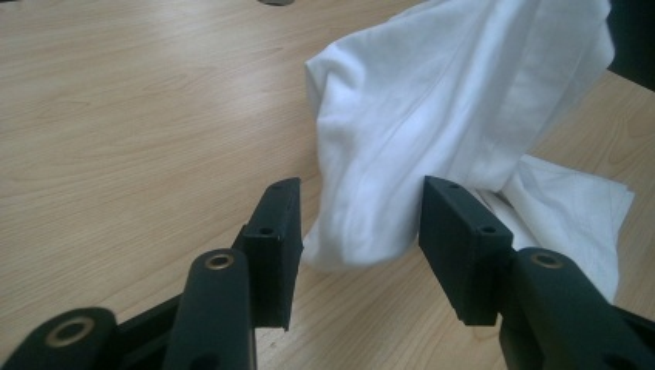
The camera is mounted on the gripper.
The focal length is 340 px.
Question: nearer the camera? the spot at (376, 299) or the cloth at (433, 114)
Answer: The cloth at (433, 114)

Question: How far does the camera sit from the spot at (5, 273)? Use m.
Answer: 0.160 m

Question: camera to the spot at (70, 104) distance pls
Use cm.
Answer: 23.8 cm

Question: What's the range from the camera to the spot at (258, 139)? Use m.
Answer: 0.240 m

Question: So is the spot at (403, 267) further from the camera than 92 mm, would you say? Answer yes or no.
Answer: Yes

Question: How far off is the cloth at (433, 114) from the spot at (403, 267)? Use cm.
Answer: 10.2 cm

